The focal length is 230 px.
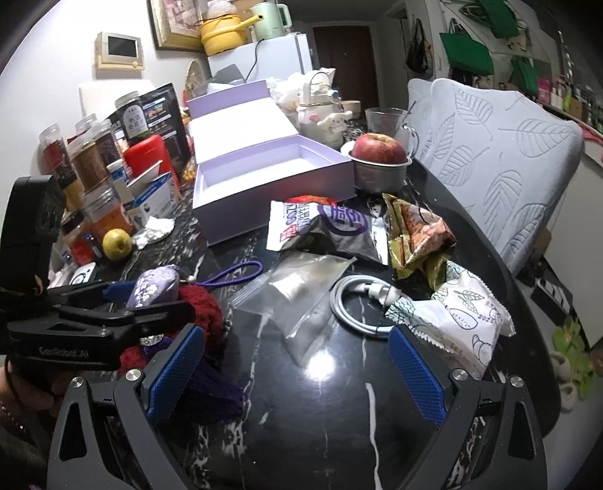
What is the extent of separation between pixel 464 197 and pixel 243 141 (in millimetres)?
479

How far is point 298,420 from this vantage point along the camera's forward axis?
5.08 inches

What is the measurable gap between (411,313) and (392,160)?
8.50 inches

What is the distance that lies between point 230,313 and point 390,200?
180 millimetres

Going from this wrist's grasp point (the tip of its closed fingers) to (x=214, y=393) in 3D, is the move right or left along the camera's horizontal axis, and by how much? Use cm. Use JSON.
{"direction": "left", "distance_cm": 5.9}

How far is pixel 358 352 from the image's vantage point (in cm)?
16.0

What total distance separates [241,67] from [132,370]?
1.27 metres

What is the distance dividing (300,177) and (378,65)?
12.810 feet

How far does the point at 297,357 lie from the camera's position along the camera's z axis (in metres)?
0.17

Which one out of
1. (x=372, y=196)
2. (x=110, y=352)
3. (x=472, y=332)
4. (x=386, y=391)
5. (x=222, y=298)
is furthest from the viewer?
(x=372, y=196)

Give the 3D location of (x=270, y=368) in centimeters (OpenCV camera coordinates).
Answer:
(-2.0, 8.4, 16.2)

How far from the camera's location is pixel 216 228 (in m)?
0.28

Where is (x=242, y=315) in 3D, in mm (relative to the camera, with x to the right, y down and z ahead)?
(-50, 53, 203)

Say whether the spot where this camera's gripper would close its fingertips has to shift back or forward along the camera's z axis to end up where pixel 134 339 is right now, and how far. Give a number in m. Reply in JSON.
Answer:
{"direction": "back", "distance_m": 0.035}

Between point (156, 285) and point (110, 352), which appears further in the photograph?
point (156, 285)

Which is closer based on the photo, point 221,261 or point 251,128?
point 221,261

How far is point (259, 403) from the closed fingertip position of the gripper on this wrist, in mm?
75

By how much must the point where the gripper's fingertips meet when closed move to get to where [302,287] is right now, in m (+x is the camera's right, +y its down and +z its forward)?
(0.003, -0.014, 0.043)

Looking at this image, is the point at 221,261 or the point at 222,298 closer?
the point at 222,298

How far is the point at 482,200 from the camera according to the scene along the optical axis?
1.073ft

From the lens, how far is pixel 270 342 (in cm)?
17.9

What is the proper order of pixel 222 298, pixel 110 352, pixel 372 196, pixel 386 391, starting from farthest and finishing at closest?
pixel 372 196 → pixel 222 298 → pixel 386 391 → pixel 110 352

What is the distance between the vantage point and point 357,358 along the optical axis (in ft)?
0.52

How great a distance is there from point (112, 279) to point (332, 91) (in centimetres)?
54.9

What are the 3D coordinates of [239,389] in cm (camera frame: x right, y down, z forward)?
(-4.3, 10.0, 15.1)

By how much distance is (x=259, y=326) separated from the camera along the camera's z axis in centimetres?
19.2

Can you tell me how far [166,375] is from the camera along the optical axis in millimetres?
70
